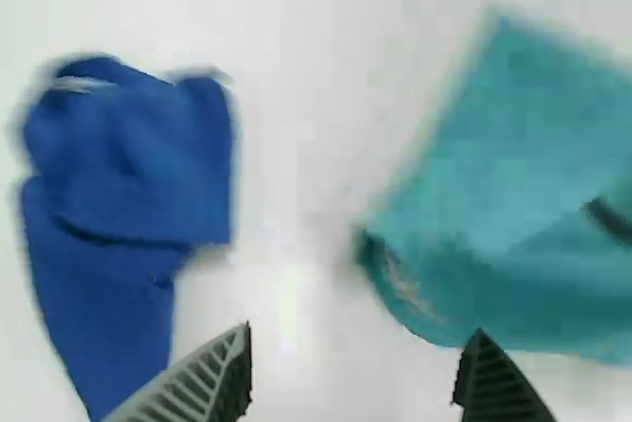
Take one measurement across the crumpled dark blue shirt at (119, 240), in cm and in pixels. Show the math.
Actual size: about 13.2 cm
Opposite edges: (23, 238), (227, 243)
Size in pixels = sqrt((227 - 23)^2 + (243 - 238)^2) = 204 px
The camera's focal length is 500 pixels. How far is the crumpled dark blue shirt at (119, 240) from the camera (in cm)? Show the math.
Depth = focal length * actual size / size in pixels = 500 * 13.2 / 204 = 32.4 cm
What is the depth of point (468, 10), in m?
0.269
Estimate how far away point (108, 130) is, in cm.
30.5
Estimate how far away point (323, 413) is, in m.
0.296
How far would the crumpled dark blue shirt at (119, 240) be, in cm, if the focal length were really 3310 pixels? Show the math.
Depth = focal length * actual size / size in pixels = 3310 * 13.2 / 204 = 214.2 cm
